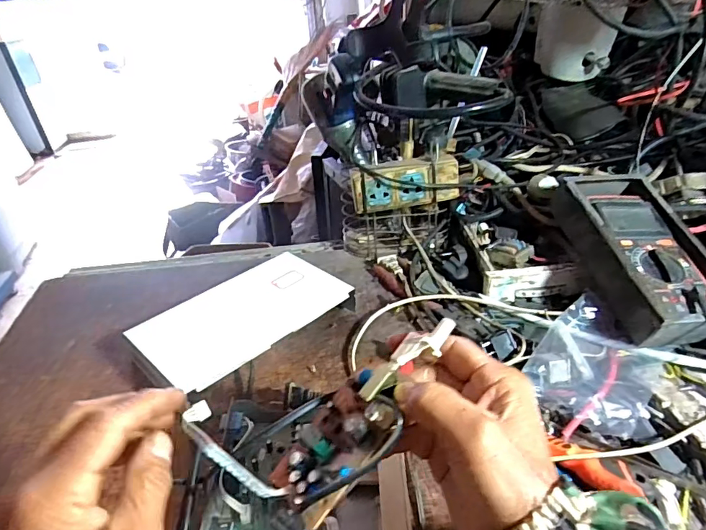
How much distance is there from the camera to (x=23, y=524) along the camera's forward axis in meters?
0.209

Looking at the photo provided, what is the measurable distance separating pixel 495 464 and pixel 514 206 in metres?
0.468

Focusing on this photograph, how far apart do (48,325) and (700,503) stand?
26.20 inches

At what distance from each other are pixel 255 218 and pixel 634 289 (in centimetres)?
166.9

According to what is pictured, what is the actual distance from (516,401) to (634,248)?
13.48 inches

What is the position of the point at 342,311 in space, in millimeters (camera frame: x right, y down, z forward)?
(-13, 56, 579)

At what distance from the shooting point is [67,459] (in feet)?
0.758

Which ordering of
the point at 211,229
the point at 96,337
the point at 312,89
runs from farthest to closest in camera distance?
the point at 211,229, the point at 312,89, the point at 96,337

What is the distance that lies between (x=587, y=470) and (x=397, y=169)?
1.243 feet

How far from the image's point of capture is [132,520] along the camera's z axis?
0.768ft

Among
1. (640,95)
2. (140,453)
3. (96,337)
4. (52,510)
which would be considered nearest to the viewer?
(52,510)

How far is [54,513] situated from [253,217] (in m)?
1.809

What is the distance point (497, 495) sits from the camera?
23.3 centimetres

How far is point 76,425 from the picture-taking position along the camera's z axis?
252 millimetres

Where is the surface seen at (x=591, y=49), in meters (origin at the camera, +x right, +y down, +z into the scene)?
(0.401, -0.362, 0.799)

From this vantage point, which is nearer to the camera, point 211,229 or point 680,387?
point 680,387

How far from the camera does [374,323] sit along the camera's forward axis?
55.7 cm

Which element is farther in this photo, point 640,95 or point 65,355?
point 640,95

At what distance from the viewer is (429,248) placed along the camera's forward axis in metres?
0.683

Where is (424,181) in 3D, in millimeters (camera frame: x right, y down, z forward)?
(90, -104, 596)

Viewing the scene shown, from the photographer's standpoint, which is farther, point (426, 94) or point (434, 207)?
point (434, 207)

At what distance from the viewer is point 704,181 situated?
61.3cm

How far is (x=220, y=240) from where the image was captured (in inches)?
74.30
